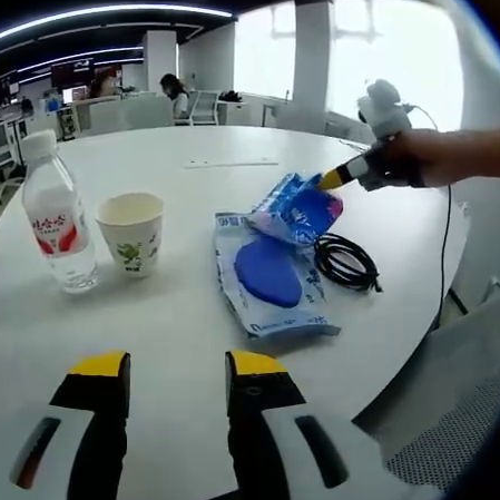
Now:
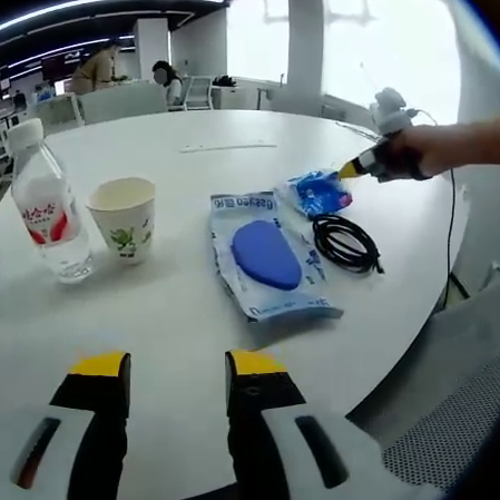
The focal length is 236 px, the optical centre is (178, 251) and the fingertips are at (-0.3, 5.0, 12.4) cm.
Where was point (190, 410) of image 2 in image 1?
[191, 416]
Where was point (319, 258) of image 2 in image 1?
[319, 277]
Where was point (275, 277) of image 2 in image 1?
[276, 295]
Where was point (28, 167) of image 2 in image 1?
[40, 177]
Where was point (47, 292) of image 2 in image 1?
[53, 300]
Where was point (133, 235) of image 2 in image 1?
[139, 250]
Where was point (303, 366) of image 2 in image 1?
[301, 380]
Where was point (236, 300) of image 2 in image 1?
[238, 316]
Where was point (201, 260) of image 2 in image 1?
[204, 276]
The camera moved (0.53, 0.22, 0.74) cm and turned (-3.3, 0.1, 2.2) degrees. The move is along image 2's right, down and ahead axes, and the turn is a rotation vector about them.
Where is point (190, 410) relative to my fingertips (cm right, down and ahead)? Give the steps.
Match in image 1: (191, 416)
Lens distortion: too large to triangulate
Depth: about 15.2 cm
Right of the camera: about 1.0 cm
Down from the camera: about 12.3 cm
Offset = (right, down, depth) - fingertips = (1.0, 12.3, 15.2) - (-0.3, 5.0, 12.4) = (1.3, 7.3, 2.8) cm
Between the fingers? no
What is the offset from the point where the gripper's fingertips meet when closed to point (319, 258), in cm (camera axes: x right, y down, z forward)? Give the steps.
Match in image 1: (319, 277)
Lens distortion: too large to triangulate
Depth: about 25.3 cm
Right of the camera: about 17.3 cm
Down from the camera: about 1.0 cm
Offset = (right, down, depth) - fingertips = (17.3, 1.0, 25.3) - (-0.3, 5.0, 12.4) = (17.6, -4.0, 12.9) cm
Between the fingers? no
